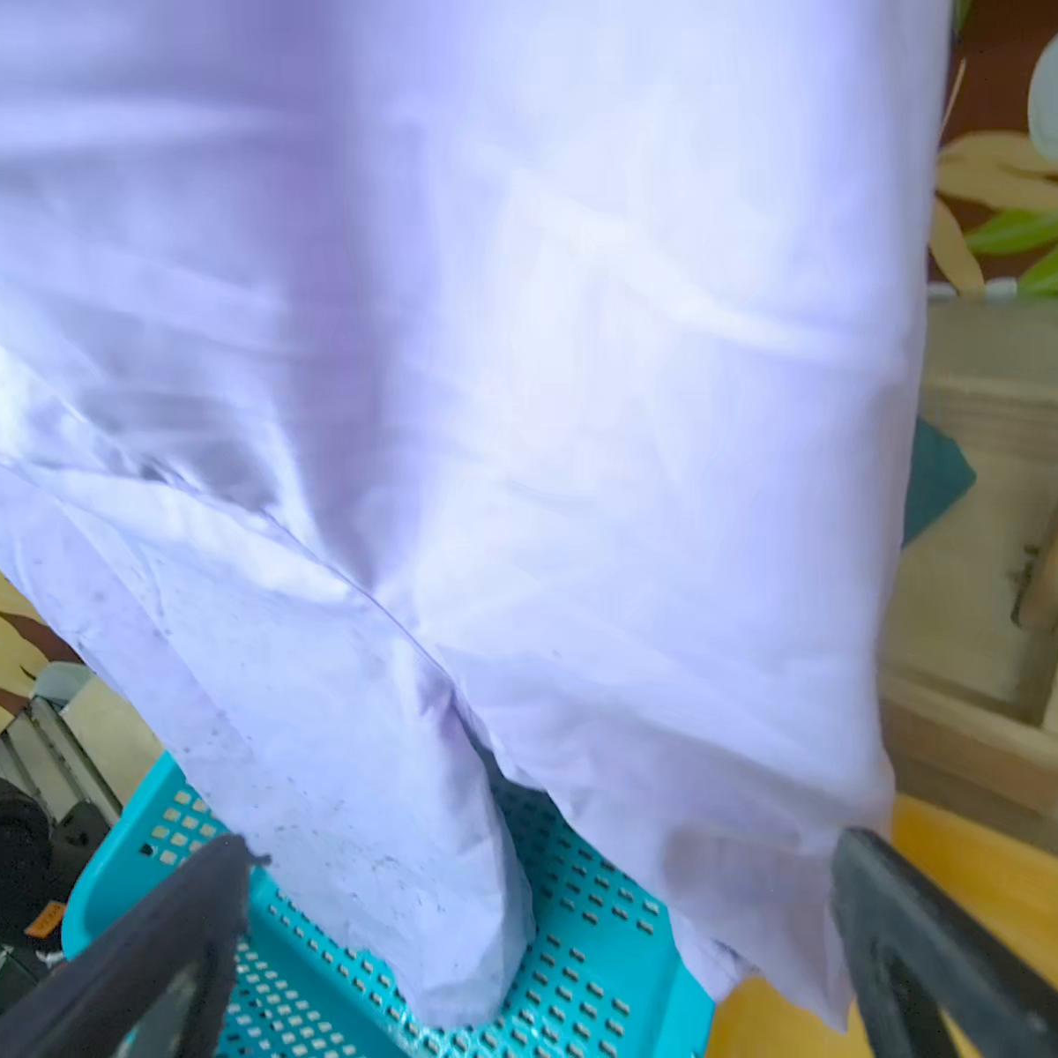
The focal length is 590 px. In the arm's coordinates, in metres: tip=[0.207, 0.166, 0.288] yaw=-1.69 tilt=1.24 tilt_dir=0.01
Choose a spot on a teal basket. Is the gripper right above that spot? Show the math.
Teal basket: at (607, 997)
Spot straight below the gripper: (739, 1040)
Error right in the picture ~ -0.065 m
Error up in the picture ~ 0.018 m
Picture right, in the arm's axes = (cos(yaw), sin(yaw)) = (cos(-1.69), sin(-1.69)) = (-0.119, -0.993)
Picture up, in the arm's axes = (-sin(yaw), cos(yaw)) = (0.993, -0.119)
Move = error right * picture right + error up * picture up = -0.065 * (-0.119, -0.993) + 0.018 * (0.993, -0.119) = (0.026, 0.062) m
Target = tip + move = (0.207, 0.166) + (0.026, 0.062) = (0.233, 0.228) m
Length of the move = sqrt(0.026**2 + 0.062**2) = 0.067 m
Lined up (within 0.02 m)? 0.067 >= 0.02, so no
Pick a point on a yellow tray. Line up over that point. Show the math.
Yellow tray: at (1048, 909)
Spot straight below the gripper: (739, 1040)
Error right in the picture ~ 0.137 m
Error up in the picture ~ 0.036 m
Picture right, in the arm's axes = (cos(yaw), sin(yaw)) = (cos(-1.69), sin(-1.69)) = (-0.119, -0.993)
Picture up, in the arm's axes = (-sin(yaw), cos(yaw)) = (0.993, -0.119)
Move = error right * picture right + error up * picture up = 0.137 * (-0.119, -0.993) + 0.036 * (0.993, -0.119) = (0.019, -0.140) m
Target = tip + move = (0.207, 0.166) + (0.019, -0.140) = (0.226, 0.026) m
Length of the move = sqrt(0.019**2 + (-0.140)**2) = 0.141 m
Lined up already (within 0.02 m)? 0.141 >= 0.02, so no
